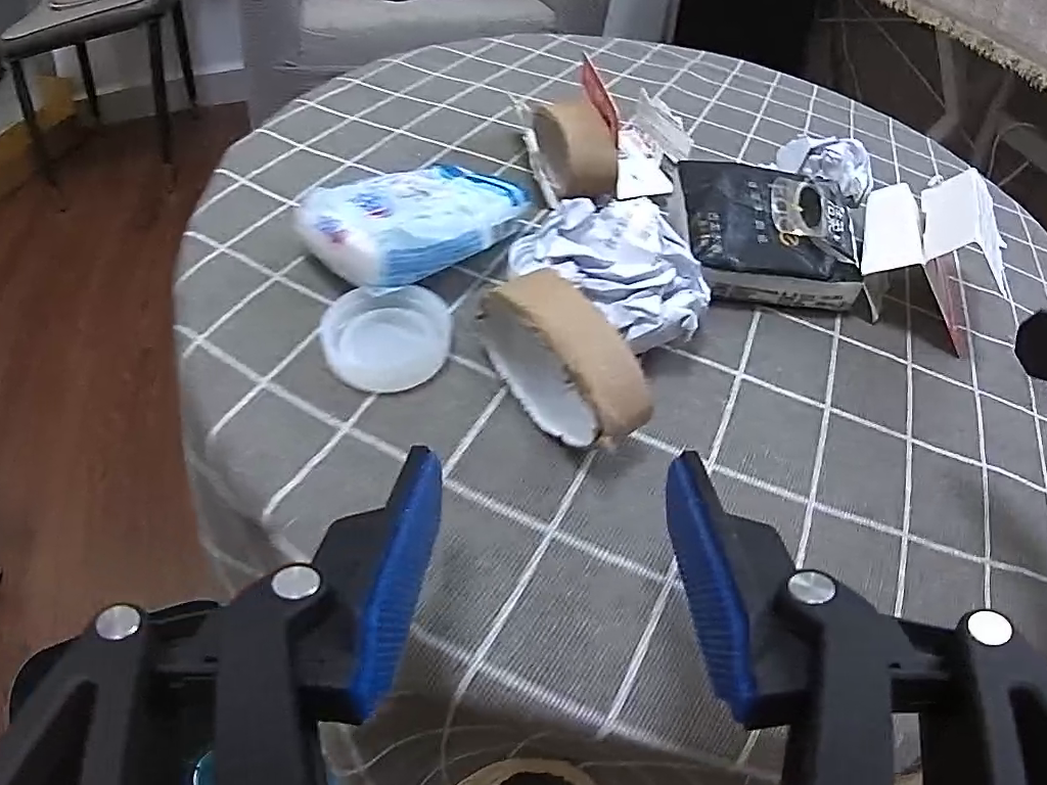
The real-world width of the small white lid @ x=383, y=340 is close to 1.6 inches.
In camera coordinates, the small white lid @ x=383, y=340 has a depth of 7.5 inches.
